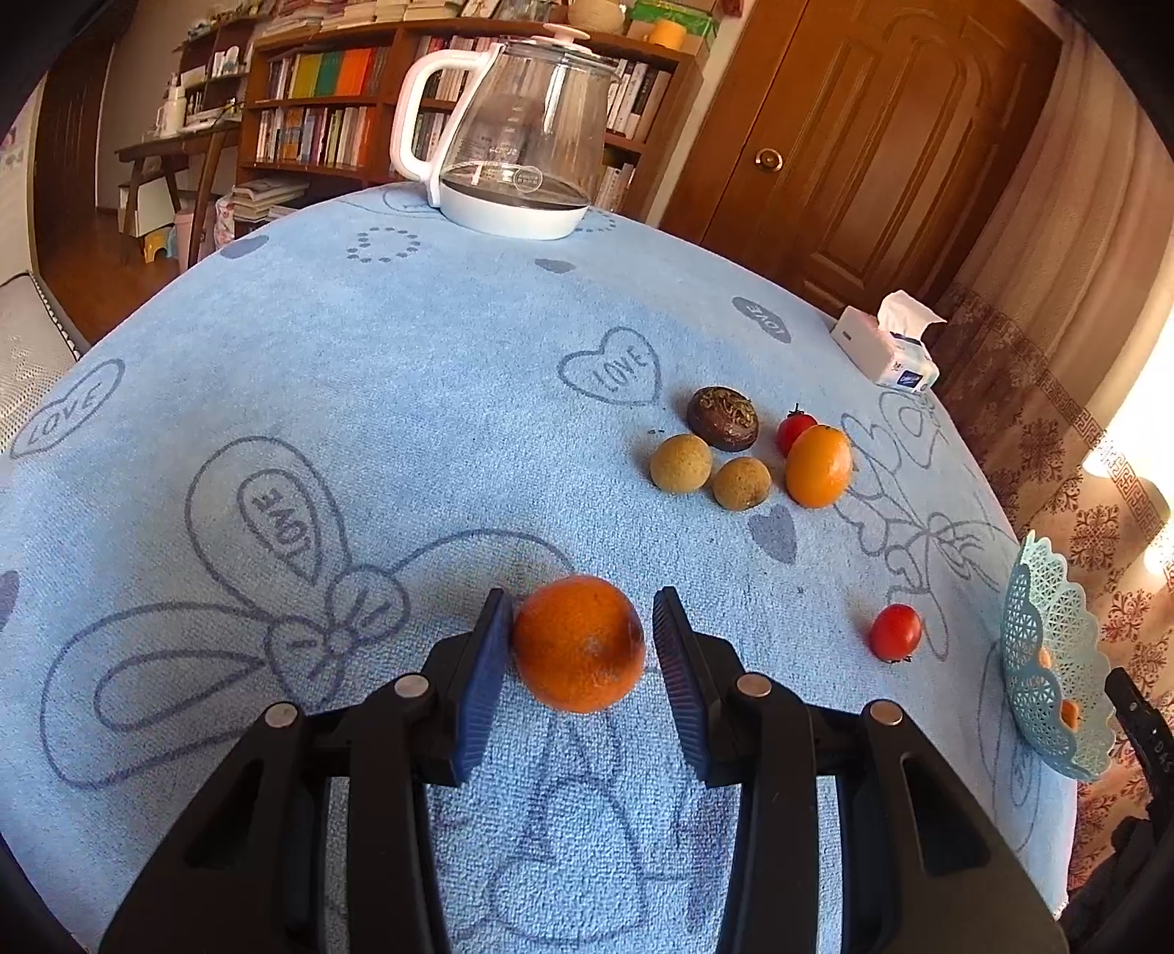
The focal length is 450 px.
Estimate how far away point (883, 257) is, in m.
0.940
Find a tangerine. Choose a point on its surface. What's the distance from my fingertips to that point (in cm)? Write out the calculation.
Where the fingertips would meet: pixel (580, 601), depth ≈ 13.1 cm
Tangerine: pixel (578, 643), depth ≈ 9.7 cm
Ahead = object depth - fingertip depth = 9.7 - 13.1 = -3.4 cm
Right of the fingertips ≈ 0.0 cm
Down from the fingertips ≈ 0.1 cm
Distance = sqrt(ahead^2 + right^2 + down^2) = sqrt((-3.4)^2 + 0.0^2 + 0.1^2) = 3.4 cm
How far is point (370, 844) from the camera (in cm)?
4.0
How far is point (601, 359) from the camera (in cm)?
25.2
